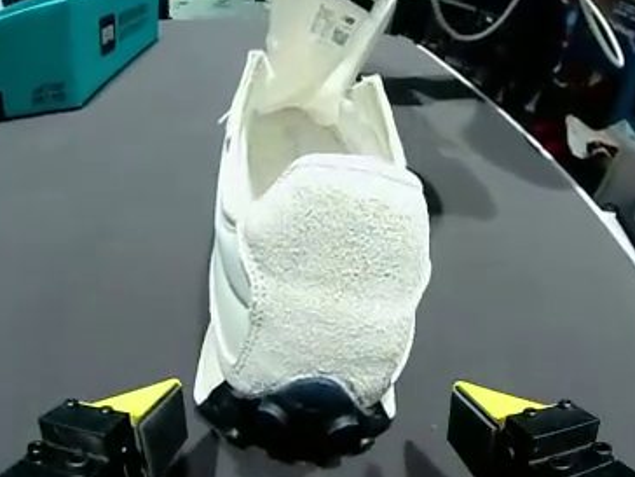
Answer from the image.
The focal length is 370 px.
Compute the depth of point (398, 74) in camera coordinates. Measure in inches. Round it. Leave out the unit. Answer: 23
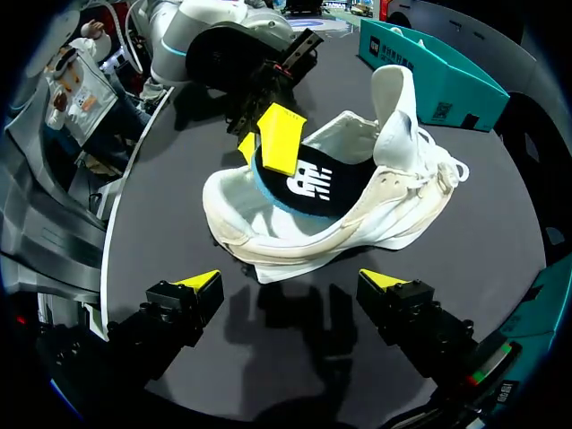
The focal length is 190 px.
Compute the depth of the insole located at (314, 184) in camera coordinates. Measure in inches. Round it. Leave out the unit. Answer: 5
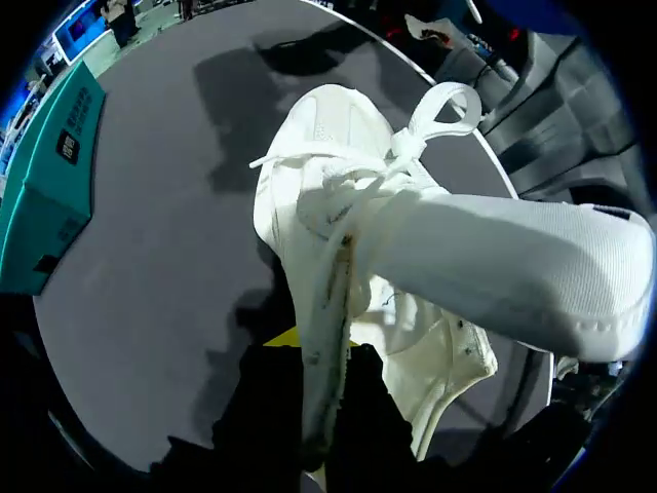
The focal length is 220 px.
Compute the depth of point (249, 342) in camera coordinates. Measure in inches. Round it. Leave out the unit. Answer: 7
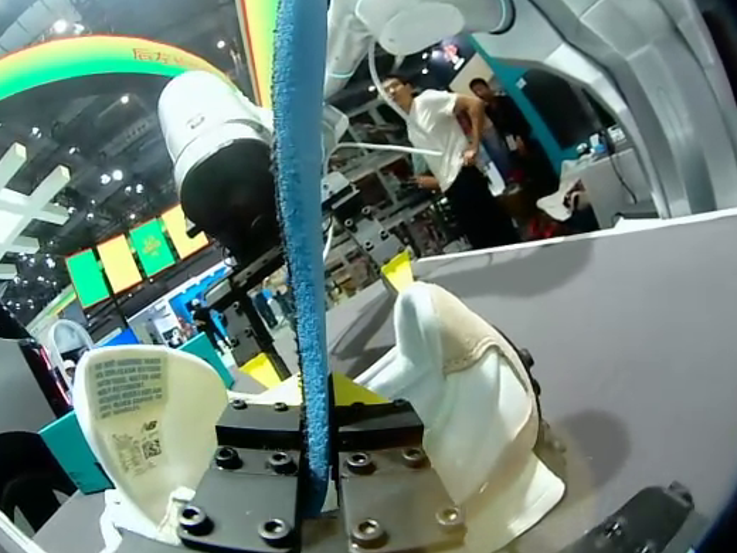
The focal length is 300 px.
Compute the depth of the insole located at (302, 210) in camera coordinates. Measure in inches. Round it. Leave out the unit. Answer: 2
